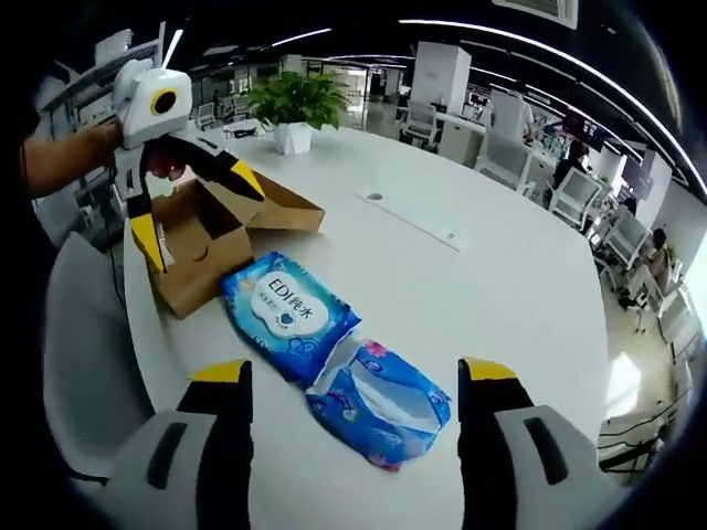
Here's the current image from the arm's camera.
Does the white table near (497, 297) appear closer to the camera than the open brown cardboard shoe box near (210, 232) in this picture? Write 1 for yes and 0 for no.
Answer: 1
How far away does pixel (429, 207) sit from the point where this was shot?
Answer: Around 55.8 cm.
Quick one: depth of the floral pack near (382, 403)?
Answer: Roughly 17.9 cm from the viewpoint.
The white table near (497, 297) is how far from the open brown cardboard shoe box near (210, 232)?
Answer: I'd say 57.7 cm.
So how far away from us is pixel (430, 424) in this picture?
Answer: Looks like 16.4 cm.
